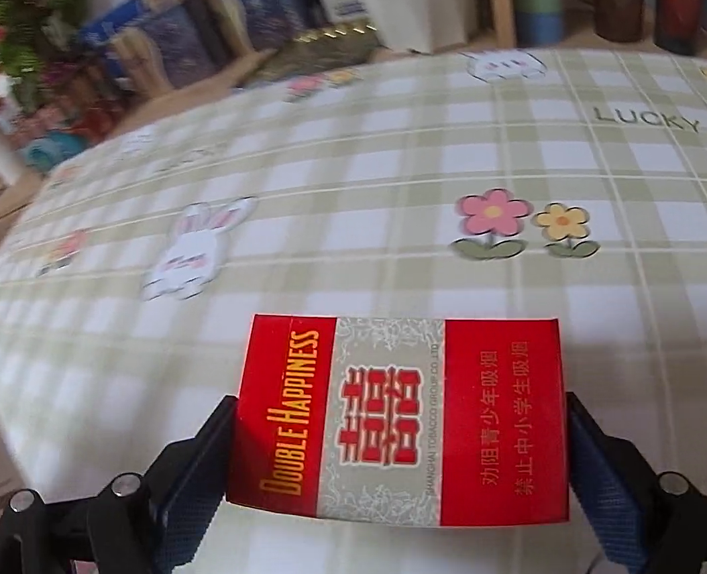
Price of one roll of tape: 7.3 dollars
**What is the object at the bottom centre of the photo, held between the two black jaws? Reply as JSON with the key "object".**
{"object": "cigarette pack"}

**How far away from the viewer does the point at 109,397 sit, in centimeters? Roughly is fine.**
23 cm

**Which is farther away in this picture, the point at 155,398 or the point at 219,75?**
the point at 219,75

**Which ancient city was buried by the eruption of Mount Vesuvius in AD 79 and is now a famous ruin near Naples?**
Pompeii

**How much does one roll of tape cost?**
One roll of tape costs 7.3 dollars.

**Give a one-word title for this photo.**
Gripped

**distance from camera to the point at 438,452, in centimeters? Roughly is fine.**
9 cm

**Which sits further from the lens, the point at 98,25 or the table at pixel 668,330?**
the point at 98,25

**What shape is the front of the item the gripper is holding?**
Its front is a rectangle.

